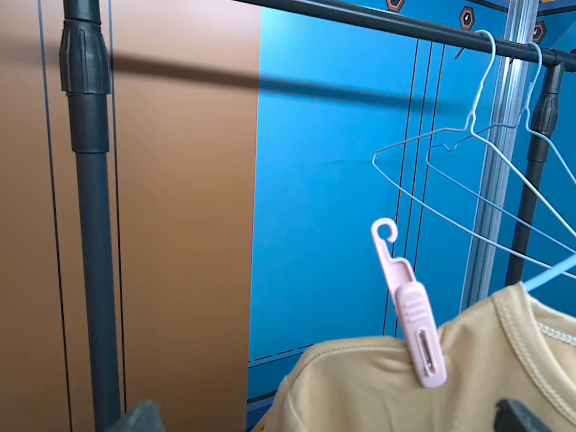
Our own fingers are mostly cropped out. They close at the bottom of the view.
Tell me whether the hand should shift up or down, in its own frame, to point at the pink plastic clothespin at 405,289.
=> Down.
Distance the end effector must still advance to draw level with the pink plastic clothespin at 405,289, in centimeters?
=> Approx. 7.6 centimeters.
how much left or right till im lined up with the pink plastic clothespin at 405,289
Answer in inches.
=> Right 1.3 inches.
